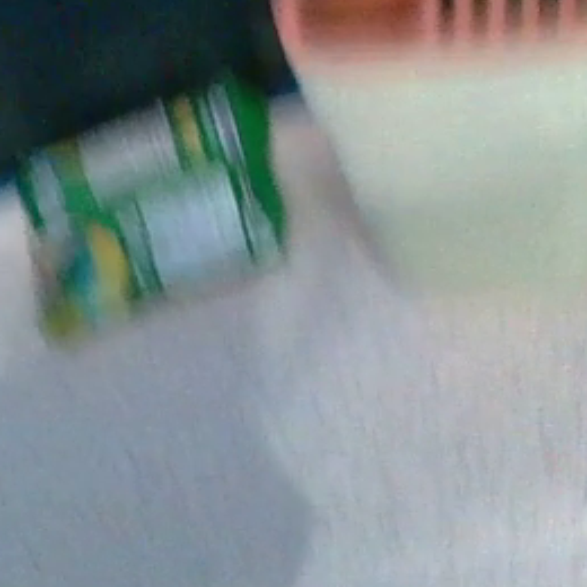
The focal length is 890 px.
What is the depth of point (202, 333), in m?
0.53
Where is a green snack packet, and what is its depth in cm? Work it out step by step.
Pixel: (156, 204)
Opposite edges: (34, 251), (269, 164)
Size in pixels = sqrt((269 - 34)^2 + (251 - 164)^2) = 251 px
Actual size ≈ 15.9 cm
Depth = focal length * actual size / size in pixels = 890 * 15.9 / 251 = 56.4 cm
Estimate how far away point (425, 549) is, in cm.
43.2
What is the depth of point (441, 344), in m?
0.47
